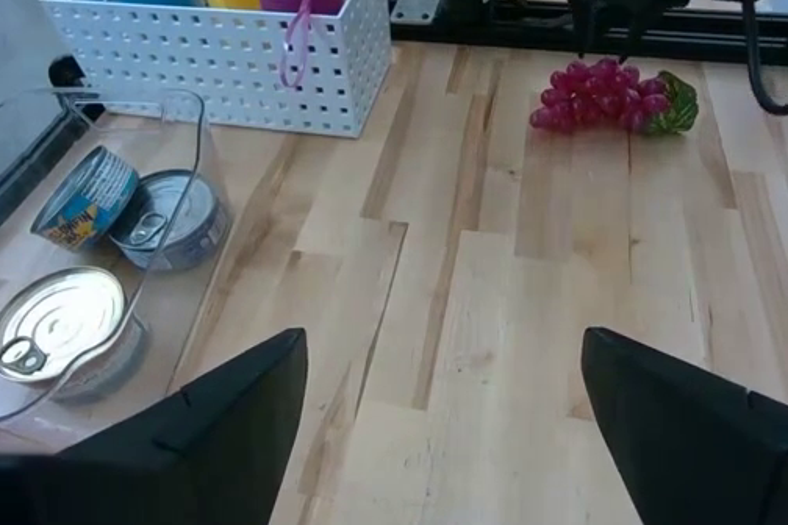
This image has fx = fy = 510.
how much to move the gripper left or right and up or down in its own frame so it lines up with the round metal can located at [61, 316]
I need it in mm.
left 236 / down 95
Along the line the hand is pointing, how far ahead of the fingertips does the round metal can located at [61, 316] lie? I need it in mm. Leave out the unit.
202
